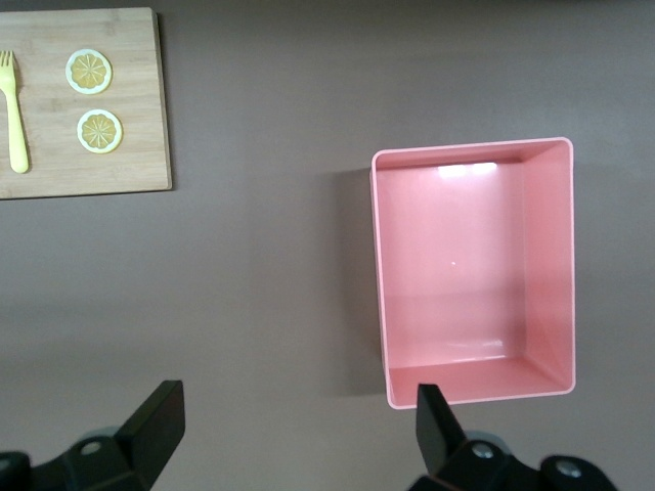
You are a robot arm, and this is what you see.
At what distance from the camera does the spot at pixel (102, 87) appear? 526 mm, roughly.
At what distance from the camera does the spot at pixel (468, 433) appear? 605 mm, roughly.
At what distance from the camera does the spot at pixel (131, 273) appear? 566 mm, roughly.
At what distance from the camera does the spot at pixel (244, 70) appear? 541 mm, roughly.
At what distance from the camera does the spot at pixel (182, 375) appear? 584 mm, roughly.
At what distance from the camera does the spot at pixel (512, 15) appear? 542 mm, roughly.
